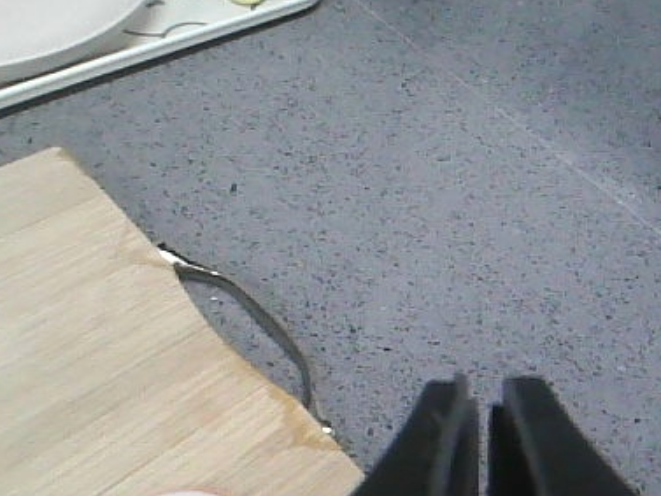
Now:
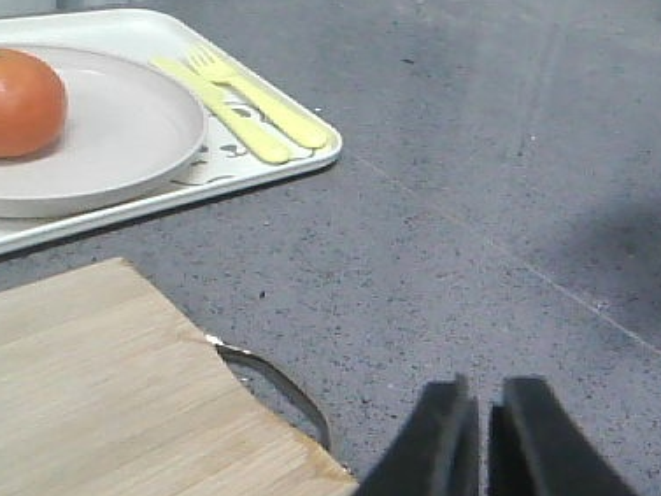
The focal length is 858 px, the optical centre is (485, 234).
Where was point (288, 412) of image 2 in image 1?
[263, 347]
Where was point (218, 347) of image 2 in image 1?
[178, 270]
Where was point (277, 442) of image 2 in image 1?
[249, 400]
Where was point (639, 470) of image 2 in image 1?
[660, 410]
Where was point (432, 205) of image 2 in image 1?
[434, 61]
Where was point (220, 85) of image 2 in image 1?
out of view
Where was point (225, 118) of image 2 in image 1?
out of view
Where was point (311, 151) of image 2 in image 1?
out of view
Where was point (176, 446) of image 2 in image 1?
[129, 409]
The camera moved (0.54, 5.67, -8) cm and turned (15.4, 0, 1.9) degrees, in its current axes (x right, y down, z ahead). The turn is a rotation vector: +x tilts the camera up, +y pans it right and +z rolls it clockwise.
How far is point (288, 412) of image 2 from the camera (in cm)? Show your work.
In image 1: (263, 347)
Lens distortion: small
With the camera's turn undone = (263, 347) rotated by (-15.4, 0, -1.9) degrees = (254, 605)
Parallax in y = 605 − 412 = 193 px
Pixels from centre = 605 − 234 = 371 px
Depth = (focal length × move down − pixels from centre × move ahead) ÷ parallax = (858 × 5.67 − 371 × (-8)) ÷ 193 = (4864.86 − (-2968)) ÷ 193 = 7832.86 ÷ 193 = 40.6 cm
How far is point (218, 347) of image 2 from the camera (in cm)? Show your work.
In image 1: (178, 270)
Lens distortion: small
With the camera's turn undone = (178, 270) rotated by (-15.4, 0, -1.9) degrees = (168, 520)
Parallax in y = 520 − 347 = 173 px
Pixels from centre = 520 − 234 = 286 px
Depth = (focal length × move down − pixels from centre × move ahead) ÷ parallax = (858 × 5.67 − 286 × (-8)) ÷ 173 = (4864.86 − (-2288)) ÷ 173 = 7152.86 ÷ 173 = 41.3 cm
